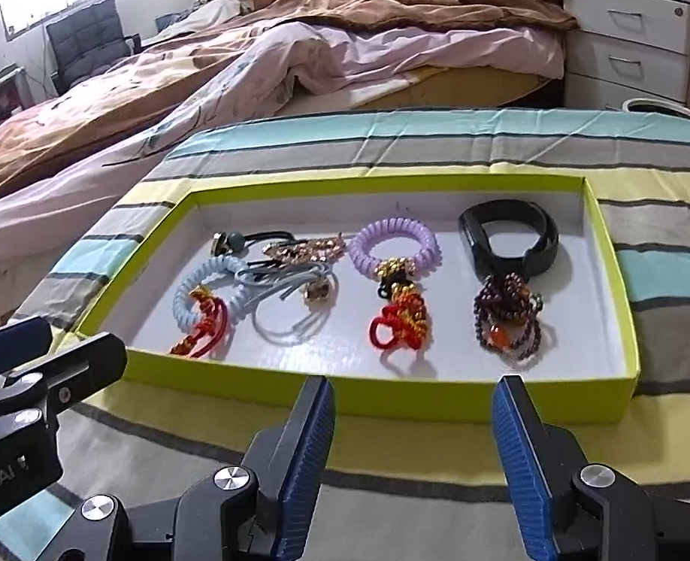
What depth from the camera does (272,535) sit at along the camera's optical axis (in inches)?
2.81

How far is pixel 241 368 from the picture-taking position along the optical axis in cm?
19.1

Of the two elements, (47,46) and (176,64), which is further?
(47,46)

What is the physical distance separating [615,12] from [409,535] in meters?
1.294

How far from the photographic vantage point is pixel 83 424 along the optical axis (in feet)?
0.742

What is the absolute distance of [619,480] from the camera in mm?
69

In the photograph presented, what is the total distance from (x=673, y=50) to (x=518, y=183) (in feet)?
3.458

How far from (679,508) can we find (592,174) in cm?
30.0

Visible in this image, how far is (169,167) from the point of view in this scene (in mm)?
476

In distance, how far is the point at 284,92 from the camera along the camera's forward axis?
2.802ft

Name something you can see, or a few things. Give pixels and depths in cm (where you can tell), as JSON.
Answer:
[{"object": "purple coil band", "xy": [395, 244]}, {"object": "red knotted bracelet", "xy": [204, 329]}, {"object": "shallow lime-green tray", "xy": [384, 398], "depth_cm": 18.1}, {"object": "dark bead bracelet", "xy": [508, 318]}, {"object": "light blue coil band", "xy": [200, 276]}, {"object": "black band", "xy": [508, 239]}]

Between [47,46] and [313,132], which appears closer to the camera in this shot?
[313,132]

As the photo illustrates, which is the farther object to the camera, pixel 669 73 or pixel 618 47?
pixel 618 47

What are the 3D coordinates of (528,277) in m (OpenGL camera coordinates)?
(0.096, 0.001, -0.231)

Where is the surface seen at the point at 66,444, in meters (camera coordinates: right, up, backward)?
(-0.161, -0.092, -0.217)

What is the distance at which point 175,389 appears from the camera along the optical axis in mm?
232

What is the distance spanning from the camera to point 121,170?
0.677 m

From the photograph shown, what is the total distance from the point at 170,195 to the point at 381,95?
64.4cm
